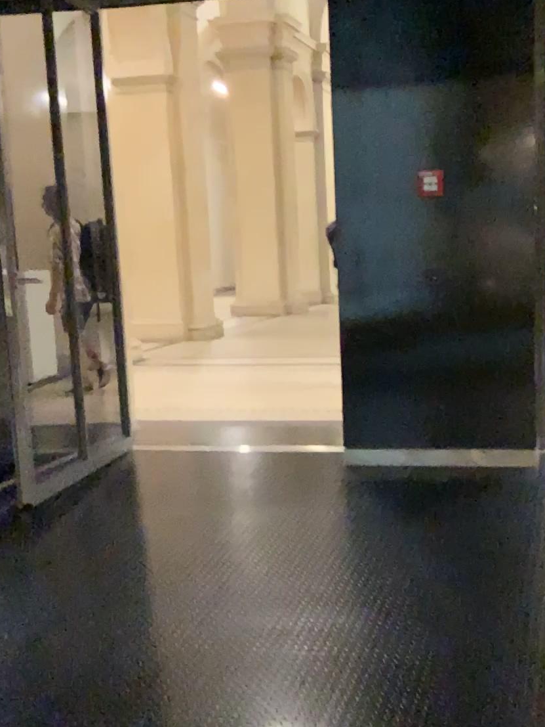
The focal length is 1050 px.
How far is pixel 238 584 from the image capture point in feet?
13.2

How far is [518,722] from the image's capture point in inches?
112

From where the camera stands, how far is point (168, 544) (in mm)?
4599

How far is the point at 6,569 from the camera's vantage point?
4511mm

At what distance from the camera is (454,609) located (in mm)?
3620

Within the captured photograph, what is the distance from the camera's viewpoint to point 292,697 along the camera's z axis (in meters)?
3.08

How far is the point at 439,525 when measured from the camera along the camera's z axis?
4.50m

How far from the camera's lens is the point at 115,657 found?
3464 mm
